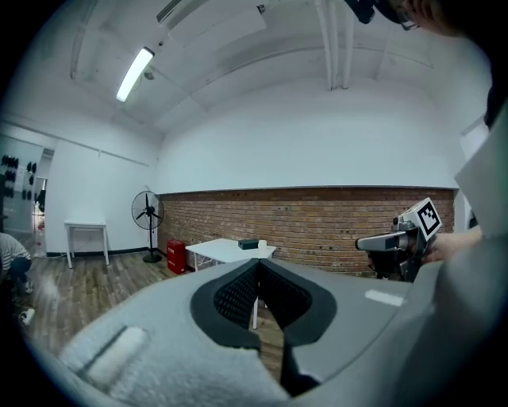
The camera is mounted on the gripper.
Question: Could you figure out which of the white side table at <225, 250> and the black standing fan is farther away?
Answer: the black standing fan

